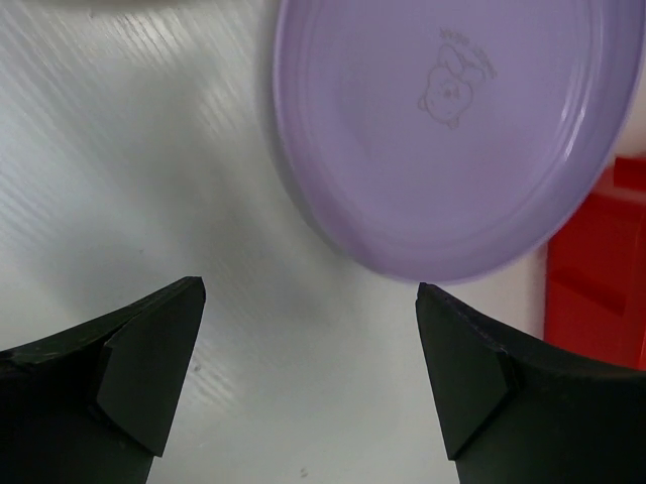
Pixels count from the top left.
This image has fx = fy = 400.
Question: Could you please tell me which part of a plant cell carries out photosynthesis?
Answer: The chloroplast

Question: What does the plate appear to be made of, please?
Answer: Plastic, it seems

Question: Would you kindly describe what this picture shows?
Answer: Two black gripper fingers reach over a pale, shiny surface, with a purple plate bearing a faint cartoon animal at the top and a red object at the right edge.

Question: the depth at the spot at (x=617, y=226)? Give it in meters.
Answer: approximately 0.209 m

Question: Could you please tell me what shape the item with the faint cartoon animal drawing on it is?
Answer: It is round, with a raised rim.

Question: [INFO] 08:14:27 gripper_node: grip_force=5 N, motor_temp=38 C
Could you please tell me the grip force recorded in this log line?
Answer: The recorded grip force is 5 N.

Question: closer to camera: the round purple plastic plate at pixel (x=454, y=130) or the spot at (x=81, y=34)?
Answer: the spot at (x=81, y=34)

